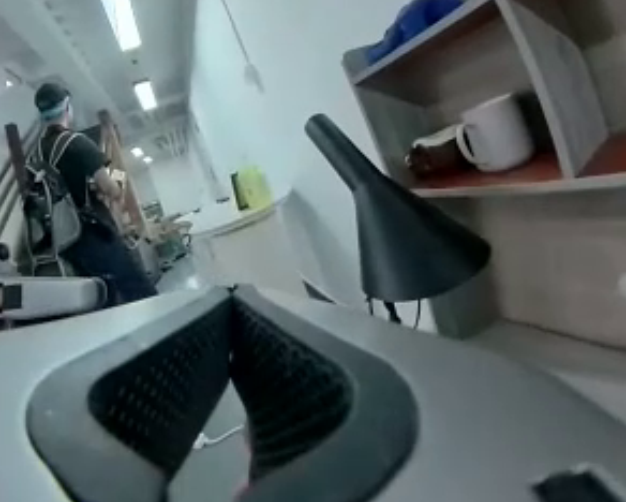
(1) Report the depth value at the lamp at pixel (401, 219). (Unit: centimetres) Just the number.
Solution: 35.9
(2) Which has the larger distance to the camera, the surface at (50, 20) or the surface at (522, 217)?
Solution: surface at (50, 20)
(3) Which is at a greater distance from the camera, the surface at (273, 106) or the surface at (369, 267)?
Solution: surface at (273, 106)
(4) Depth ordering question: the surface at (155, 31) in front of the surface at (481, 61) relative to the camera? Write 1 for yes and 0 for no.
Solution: 0
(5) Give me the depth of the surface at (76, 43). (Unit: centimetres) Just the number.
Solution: 224.1
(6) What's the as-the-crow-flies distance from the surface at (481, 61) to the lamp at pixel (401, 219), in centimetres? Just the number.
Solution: 30.5
